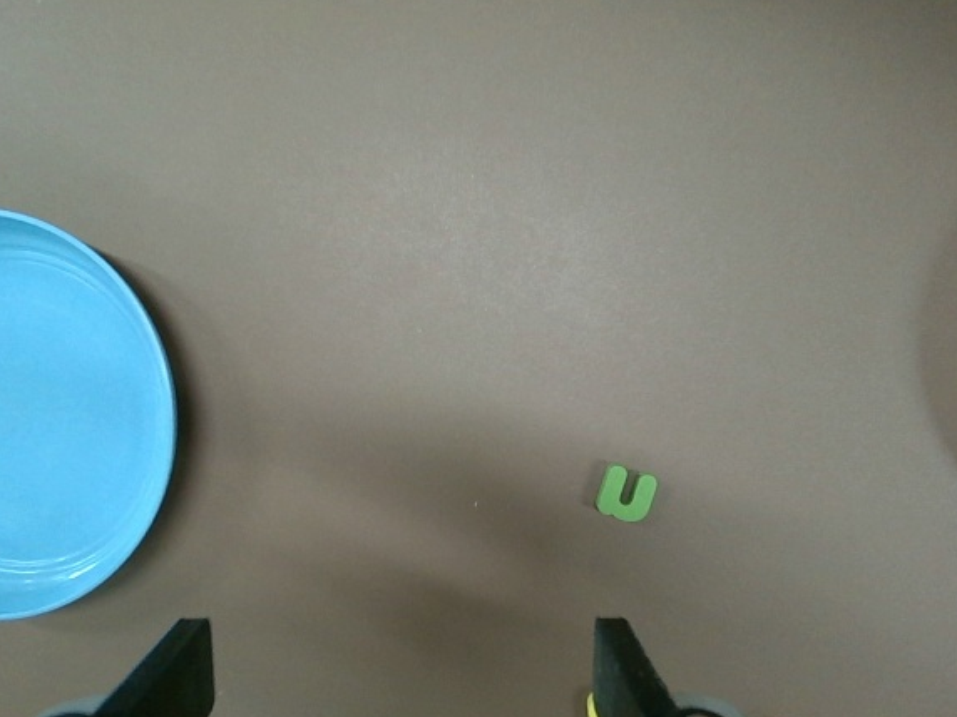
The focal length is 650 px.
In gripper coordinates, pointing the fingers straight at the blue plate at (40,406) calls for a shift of 195 mm to the left and 37 mm up.
